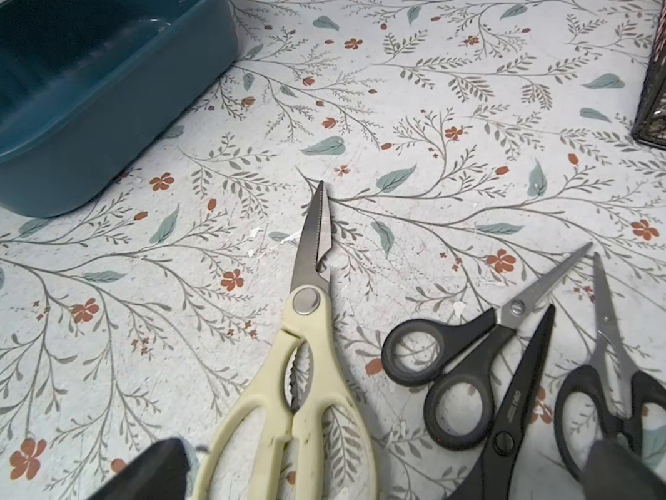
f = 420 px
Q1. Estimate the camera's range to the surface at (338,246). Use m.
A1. 0.270 metres.

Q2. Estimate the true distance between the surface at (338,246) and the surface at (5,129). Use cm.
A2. 31.1 centimetres.

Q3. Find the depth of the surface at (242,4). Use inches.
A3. 17.7 inches.

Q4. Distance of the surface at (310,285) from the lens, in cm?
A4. 24.8 centimetres.

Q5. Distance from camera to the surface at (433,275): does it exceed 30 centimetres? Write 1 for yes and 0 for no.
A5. 0

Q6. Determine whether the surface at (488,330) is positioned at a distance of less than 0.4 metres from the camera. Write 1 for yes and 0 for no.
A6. 1

